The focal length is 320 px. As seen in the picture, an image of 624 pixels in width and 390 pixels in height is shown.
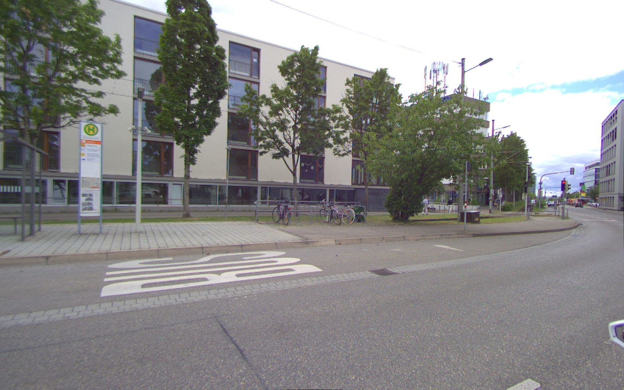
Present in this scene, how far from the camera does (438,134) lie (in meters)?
15.6

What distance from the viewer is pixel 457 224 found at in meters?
16.1

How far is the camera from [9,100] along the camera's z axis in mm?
14236

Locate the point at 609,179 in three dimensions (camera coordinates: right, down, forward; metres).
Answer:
(62.45, -3.60, 67.71)

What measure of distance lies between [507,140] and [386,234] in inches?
2173

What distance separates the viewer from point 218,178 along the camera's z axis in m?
23.6

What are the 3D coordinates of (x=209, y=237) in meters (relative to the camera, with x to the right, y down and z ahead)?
(-2.95, 1.08, 8.98)

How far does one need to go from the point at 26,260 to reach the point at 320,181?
22.9 metres

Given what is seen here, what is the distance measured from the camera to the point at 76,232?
29.0 feet

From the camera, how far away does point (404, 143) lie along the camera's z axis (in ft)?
44.4

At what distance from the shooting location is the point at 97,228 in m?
9.29

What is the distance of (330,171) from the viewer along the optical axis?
99.2 ft

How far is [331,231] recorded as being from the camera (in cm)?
1093

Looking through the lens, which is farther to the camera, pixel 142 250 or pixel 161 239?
pixel 161 239

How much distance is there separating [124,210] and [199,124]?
7663 millimetres

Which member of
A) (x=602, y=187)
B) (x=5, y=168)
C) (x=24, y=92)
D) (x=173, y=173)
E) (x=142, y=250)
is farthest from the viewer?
(x=602, y=187)

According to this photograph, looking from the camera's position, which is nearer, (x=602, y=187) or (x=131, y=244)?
(x=131, y=244)

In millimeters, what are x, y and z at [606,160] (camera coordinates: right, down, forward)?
(63962, -7868, 69947)

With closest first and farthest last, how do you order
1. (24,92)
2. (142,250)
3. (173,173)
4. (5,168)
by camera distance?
(142,250), (24,92), (5,168), (173,173)

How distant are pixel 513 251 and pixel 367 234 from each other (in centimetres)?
438

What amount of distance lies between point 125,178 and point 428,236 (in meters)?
18.9

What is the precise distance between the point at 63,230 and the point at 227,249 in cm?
498

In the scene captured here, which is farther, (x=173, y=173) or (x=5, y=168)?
(x=173, y=173)
